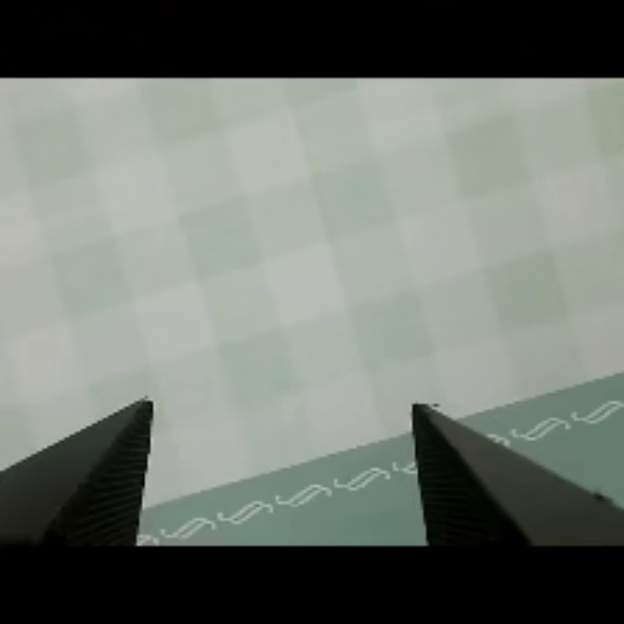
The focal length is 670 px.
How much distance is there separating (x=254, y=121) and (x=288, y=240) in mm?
69

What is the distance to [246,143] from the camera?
375 millimetres

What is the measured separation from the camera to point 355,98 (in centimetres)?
37.1

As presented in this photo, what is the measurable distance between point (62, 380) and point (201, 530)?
0.389 ft

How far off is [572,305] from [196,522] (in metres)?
0.246

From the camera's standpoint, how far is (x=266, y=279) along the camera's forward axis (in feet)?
1.242

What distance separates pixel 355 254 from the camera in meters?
0.376

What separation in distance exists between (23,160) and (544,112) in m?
0.293

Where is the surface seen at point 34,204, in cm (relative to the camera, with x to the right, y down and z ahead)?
(-14.6, -6.8, 38.3)

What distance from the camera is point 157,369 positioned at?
1.260 ft

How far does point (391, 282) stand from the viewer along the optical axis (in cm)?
37.5

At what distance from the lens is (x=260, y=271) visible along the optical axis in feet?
1.242

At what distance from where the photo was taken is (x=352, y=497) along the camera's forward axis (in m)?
0.382

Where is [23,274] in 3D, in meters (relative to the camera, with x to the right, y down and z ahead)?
(-0.154, -0.028, 0.385)

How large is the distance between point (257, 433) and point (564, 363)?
0.176m

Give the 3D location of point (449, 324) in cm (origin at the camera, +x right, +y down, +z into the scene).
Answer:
(8.9, 0.1, 37.5)

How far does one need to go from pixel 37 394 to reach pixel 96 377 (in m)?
0.036

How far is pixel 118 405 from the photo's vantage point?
1.267 ft
